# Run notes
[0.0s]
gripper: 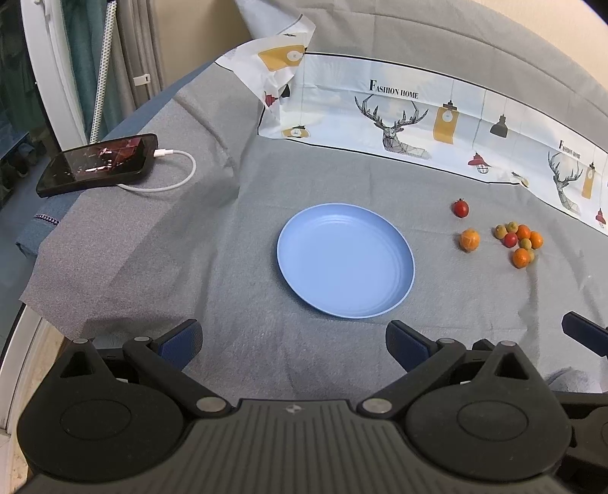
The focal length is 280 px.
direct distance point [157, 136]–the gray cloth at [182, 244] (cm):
14
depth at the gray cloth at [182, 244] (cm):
31
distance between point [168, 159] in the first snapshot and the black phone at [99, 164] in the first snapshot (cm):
8
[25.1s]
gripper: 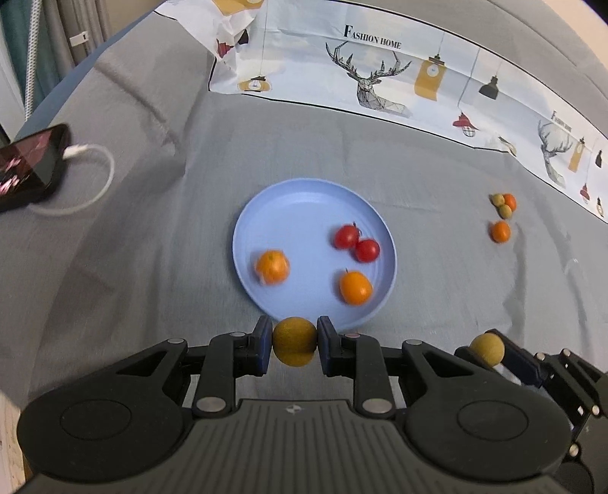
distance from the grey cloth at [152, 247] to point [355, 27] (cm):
55
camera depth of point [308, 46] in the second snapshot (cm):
47
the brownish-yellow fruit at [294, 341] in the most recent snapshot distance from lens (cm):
13
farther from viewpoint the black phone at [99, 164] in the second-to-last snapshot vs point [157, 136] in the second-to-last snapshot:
point [157, 136] in the second-to-last snapshot
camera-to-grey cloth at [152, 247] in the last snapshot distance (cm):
29
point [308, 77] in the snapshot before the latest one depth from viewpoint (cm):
59
